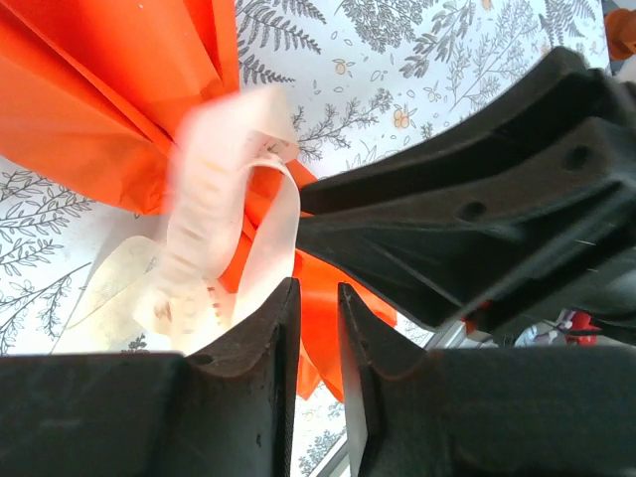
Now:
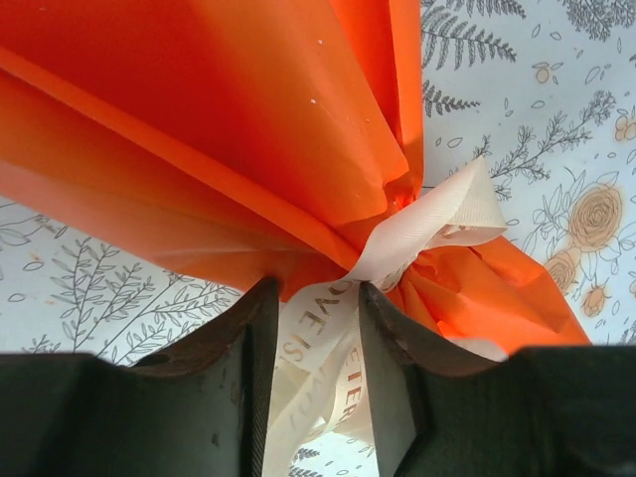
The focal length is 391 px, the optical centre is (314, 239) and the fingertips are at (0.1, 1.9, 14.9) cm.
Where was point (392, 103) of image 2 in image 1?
[212, 39]
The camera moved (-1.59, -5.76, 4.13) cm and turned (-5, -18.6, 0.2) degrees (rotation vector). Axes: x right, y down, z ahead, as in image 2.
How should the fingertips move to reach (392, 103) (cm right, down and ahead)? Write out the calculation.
Match in image 1: (212, 39)
Lens distortion: small
Without the rotation = (212, 39) rotated by (5, 18.6, -0.2) degrees = (339, 1)
Parallax in y = 1 - 103 = -102 px
Pixels from centre = 1 - 239 = -238 px
Depth = (focal length * move down - pixels from centre * move ahead) / parallax = (391 * (-5.76) - (-238) * 4.13) / (-102) = (-2252.16 - (-982.94)) / (-102) = -1269.22 / (-102) = 12.4 cm
Right of the camera = (x - centre x) * depth / focal length = (392 - 314) * 12.4 / 391 = 2.5 cm
Down from the camera = (y - centre y) * depth / focal length = (103 - 239) * 12.4 / 391 = -4.3 cm
From the fingertips = (right, down, depth) - fingertips = (2.5, -4.3, 12.4) - (0.1, 1.9, 14.9) = (2.4, -6.2, -2.5) cm
If I closed now, would that point be between the fingertips? no
